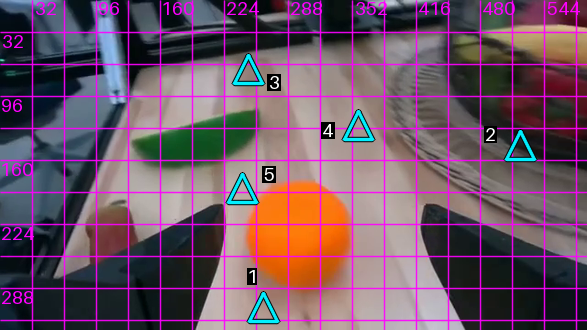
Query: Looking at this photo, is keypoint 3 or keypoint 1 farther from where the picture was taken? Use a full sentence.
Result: Of keypoint 3 and keypoint 1, the one farther from the camera is keypoint 3.
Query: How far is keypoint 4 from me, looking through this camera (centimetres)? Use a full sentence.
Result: From where the picture was taken, keypoint 4 is about 35.8 cm away.
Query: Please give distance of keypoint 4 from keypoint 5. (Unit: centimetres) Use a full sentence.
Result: The direct distance between keypoint 4 and keypoint 5 works out to 16.0 cm.
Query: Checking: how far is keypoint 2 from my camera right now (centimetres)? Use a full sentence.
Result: Judging by eye, keypoint 2 is 27.9 cm from the camera.
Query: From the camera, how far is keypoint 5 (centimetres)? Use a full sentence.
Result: Keypoint 5 is at a depth of 29.9 cm.
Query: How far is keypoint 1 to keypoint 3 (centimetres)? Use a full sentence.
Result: Keypoint 1 and keypoint 3 are 37.2 cm apart.
